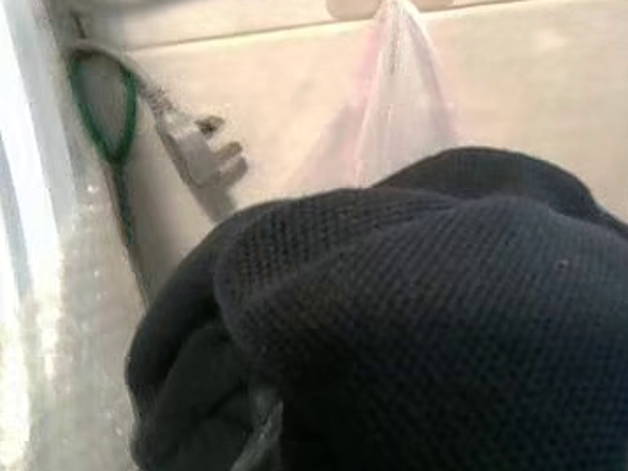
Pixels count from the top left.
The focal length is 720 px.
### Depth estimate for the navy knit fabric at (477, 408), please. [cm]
About 5.6 cm from the camera.

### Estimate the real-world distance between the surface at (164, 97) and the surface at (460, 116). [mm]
Looks like 198 mm.

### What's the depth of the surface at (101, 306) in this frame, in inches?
Close to 11.9 in.

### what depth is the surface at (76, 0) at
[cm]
44.3 cm or so.

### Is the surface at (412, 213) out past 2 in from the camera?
Yes.

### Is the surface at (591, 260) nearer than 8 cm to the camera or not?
Yes.

